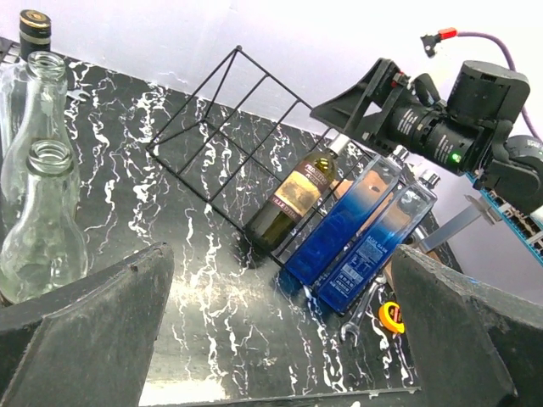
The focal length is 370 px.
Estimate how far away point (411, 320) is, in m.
0.125
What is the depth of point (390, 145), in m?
0.492
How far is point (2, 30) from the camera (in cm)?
74.1
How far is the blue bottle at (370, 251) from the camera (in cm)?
66.7
